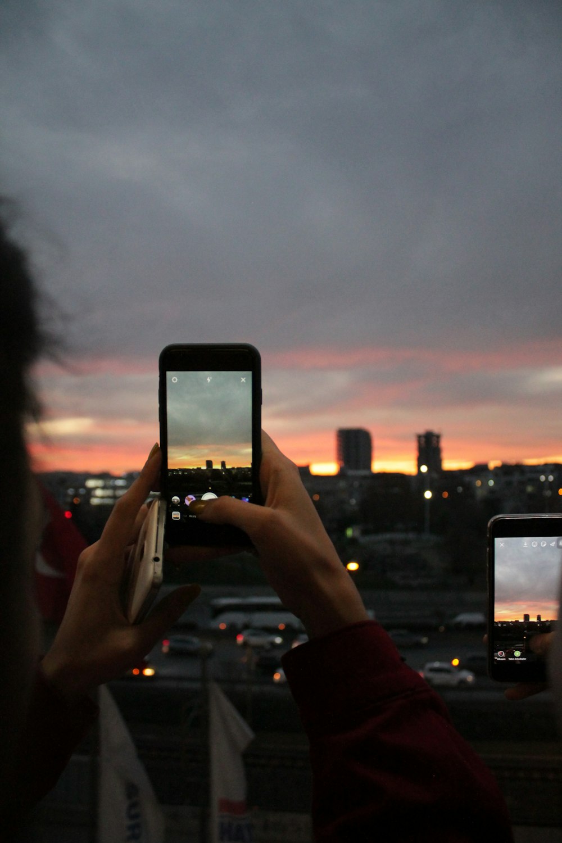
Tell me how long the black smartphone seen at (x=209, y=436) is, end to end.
5.5 inches
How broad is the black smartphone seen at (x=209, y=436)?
2.8 inches
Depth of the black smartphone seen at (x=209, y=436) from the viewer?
26.2 inches
